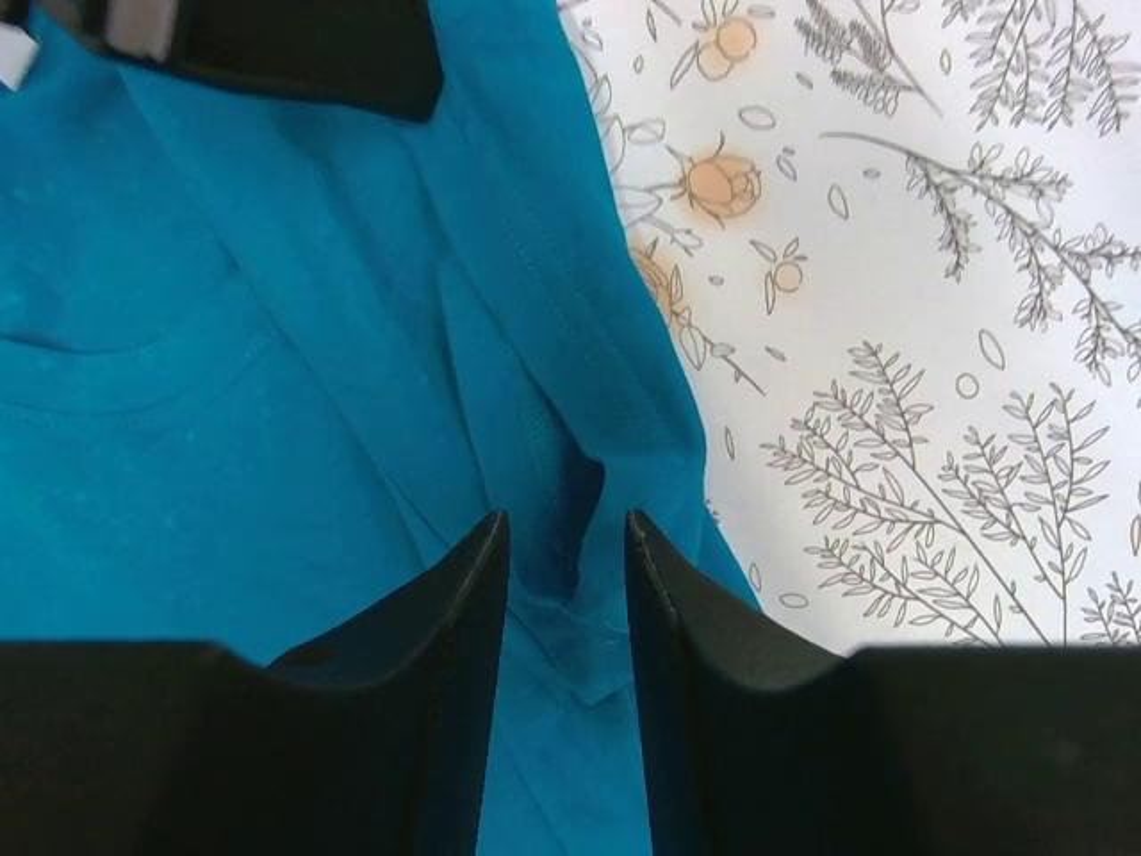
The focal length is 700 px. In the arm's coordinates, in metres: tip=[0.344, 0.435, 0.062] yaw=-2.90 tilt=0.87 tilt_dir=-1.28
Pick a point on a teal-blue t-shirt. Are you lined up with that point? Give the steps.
Teal-blue t-shirt: at (311, 334)
Spot straight below the gripper: (573, 509)
Error right in the image ≈ -0.067 m
Error up in the image ≈ 0.044 m
Image right, in the arm's axes = (cos(yaw), sin(yaw)) = (cos(-2.90), sin(-2.90)) = (-0.971, -0.239)
Image up, in the arm's axes = (-sin(yaw), cos(yaw)) = (0.239, -0.971)
Move = error right × image right + error up × image up = -0.067 × (-0.971, -0.239) + 0.044 × (0.239, -0.971) = (0.076, -0.027) m
New position = tip + move = (0.344, 0.435) + (0.076, -0.027) = (0.420, 0.408) m
Length of the move = √(0.076² + (-0.027)²) = 0.081 m
Lined up (within 0.02 m)? 0.081 ≥ 0.02, so no
